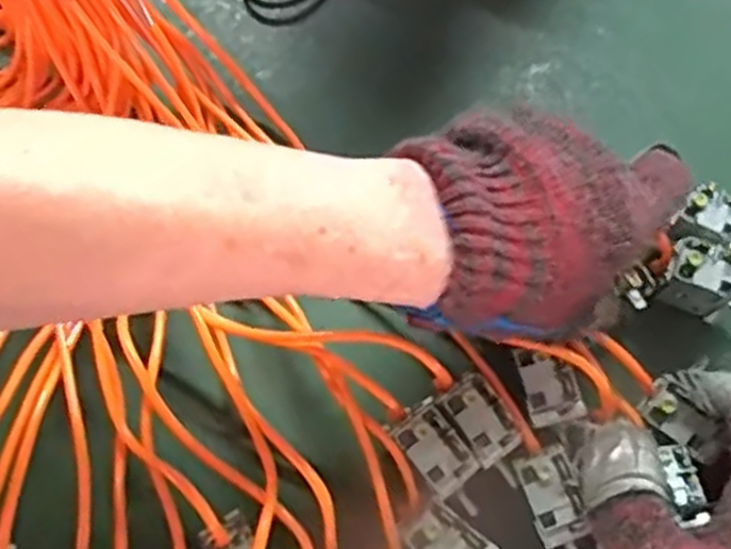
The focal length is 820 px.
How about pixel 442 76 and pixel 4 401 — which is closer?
pixel 4 401

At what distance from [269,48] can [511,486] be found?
28.7 centimetres

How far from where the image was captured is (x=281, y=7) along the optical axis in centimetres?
50.0

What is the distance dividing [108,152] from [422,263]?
120mm

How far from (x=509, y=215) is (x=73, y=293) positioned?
165mm

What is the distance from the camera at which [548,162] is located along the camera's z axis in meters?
0.33

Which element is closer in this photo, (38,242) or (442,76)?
(38,242)

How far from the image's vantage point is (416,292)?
1.038 ft

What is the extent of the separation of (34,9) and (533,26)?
291 millimetres

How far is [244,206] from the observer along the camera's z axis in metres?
0.28

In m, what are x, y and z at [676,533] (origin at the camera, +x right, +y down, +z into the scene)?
(0.118, 0.098, 0.314)

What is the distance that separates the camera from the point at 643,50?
50.0 centimetres

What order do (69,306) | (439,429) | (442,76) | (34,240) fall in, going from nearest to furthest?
(34,240)
(69,306)
(439,429)
(442,76)

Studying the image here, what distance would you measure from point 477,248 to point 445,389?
0.314 ft

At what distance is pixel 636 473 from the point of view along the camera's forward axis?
32.6 cm

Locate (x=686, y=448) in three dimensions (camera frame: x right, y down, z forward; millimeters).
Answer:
(143, 77, 368)

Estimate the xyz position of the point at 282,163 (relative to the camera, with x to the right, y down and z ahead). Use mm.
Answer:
(-31, -41, 301)

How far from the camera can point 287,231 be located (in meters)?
0.29

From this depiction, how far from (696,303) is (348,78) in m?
0.23

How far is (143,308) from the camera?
0.29 metres

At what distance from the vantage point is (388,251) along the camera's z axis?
306 mm

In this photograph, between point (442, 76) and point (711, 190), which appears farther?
point (442, 76)

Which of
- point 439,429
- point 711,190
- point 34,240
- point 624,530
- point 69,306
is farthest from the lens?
point 711,190
